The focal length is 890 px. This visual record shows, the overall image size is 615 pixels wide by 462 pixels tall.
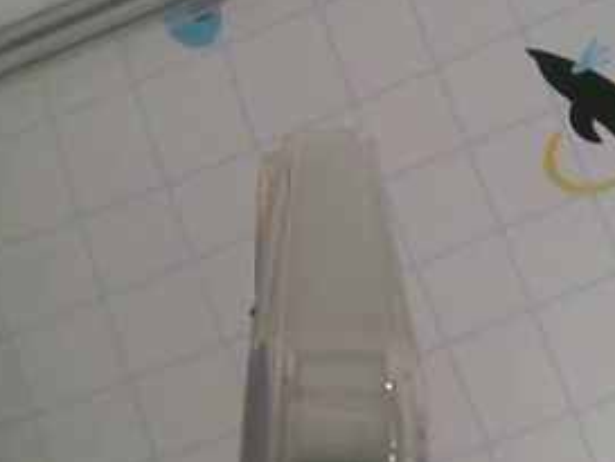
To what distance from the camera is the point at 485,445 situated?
2.253 ft

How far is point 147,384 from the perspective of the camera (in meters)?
0.72

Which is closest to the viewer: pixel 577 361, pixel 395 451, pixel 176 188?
pixel 395 451

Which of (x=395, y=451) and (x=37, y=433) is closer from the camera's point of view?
(x=395, y=451)

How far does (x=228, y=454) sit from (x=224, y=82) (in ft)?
1.01

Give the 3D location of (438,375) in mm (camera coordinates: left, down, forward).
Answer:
(-103, 114, 698)

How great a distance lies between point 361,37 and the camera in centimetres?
74.3

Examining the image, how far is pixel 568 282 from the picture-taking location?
0.70 m

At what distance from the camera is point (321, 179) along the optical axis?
0.289ft

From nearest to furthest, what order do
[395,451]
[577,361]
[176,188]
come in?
[395,451] → [577,361] → [176,188]

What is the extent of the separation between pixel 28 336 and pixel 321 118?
1.006ft

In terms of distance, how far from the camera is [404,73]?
0.73m

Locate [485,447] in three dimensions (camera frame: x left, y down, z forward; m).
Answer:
(-0.139, 0.169, 0.686)

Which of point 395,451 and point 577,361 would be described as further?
point 577,361

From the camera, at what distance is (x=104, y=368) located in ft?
2.39

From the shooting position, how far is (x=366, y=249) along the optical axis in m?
0.08

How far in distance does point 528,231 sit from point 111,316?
1.142 feet

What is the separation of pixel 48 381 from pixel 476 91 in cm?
42.8

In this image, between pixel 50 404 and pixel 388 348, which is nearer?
pixel 388 348

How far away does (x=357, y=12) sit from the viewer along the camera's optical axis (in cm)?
74.6

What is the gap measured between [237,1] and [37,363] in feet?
1.15

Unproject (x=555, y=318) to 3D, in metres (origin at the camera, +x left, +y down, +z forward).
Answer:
(-0.195, 0.069, 0.694)

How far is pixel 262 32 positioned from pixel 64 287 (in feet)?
0.90
